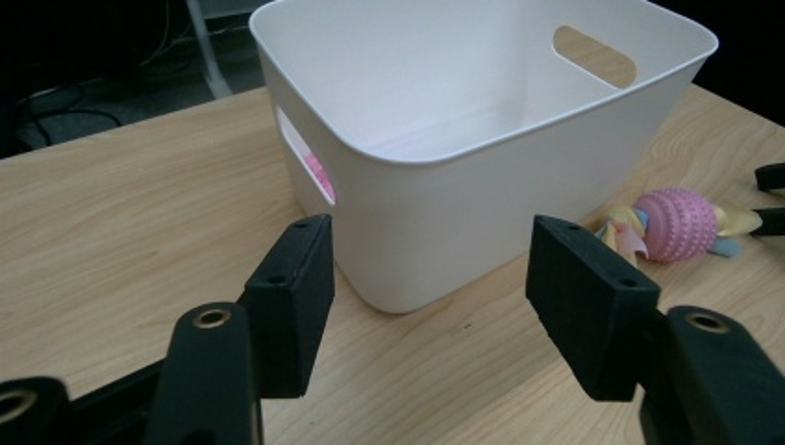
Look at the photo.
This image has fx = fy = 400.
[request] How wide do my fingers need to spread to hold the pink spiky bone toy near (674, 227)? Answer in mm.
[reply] Approximately 51 mm
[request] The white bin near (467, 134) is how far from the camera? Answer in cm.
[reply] Approximately 40 cm
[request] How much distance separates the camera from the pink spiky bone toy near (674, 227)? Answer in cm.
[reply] Approximately 28 cm
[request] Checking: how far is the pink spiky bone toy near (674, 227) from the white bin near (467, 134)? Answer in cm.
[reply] Approximately 20 cm
